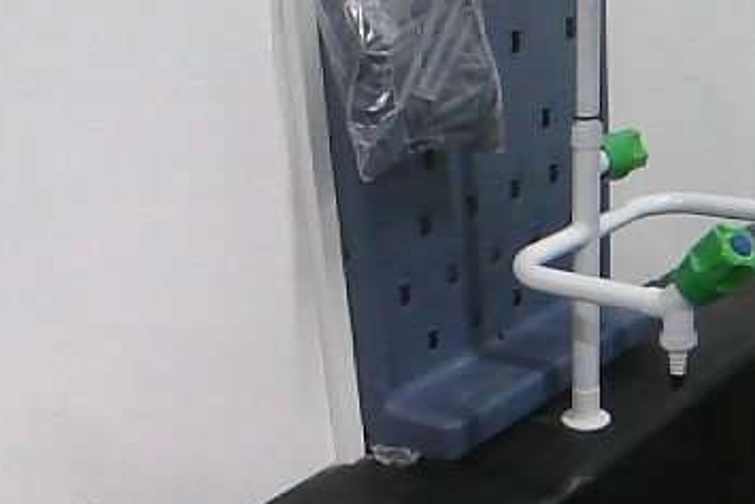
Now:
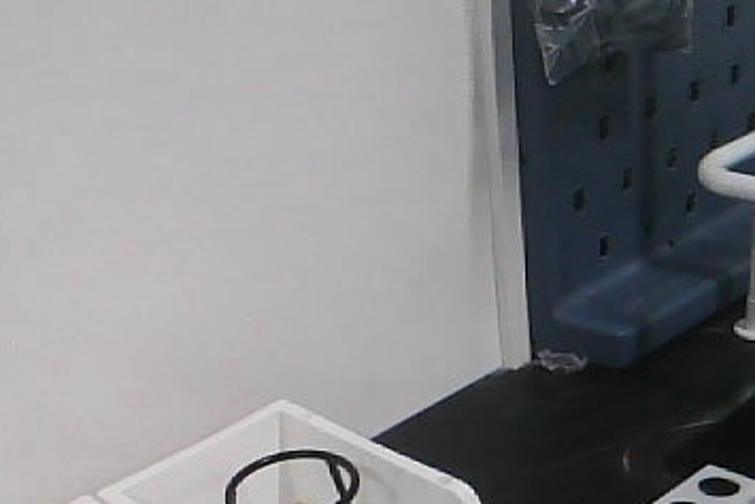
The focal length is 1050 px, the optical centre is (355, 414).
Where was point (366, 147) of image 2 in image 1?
[180, 243]
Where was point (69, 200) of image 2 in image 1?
out of view
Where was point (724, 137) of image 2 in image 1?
[543, 233]
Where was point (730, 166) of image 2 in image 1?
[544, 262]
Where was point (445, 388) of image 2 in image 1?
[277, 486]
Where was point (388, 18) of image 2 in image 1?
[198, 115]
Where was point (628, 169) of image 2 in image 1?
[453, 264]
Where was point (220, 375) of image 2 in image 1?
[23, 482]
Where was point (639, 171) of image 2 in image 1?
[464, 266]
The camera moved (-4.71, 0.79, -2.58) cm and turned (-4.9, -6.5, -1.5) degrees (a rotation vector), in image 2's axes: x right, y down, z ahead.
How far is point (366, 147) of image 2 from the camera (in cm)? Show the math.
Same point in image 1: (180, 243)
Lens distortion: small
Corrected for the turn = (180, 243) rotated by (4.9, 6.5, 1.5) degrees = (304, 149)
Disparity in x = 304 - 366 = -62 px
Pixels from centre = 304 - 355 = -51 px
Depth = (focal length * move right - pixels from centre * move ahead) / disparity = (1050 * (-4.71) - (-51) * (-2.58)) / (-62) = (-4945.5 - 131.58) / (-62) = -5077.08 / (-62) = 81.9 cm
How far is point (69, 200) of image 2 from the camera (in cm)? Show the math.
Same point in image 1: out of view, so can't triangulate
Depth by eye ≈ 68.2 cm
